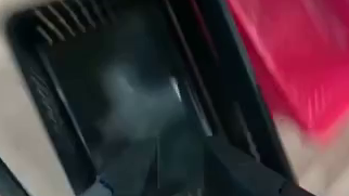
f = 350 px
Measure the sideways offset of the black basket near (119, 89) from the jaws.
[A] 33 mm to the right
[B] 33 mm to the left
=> B
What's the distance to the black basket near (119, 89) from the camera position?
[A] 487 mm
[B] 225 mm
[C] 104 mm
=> B
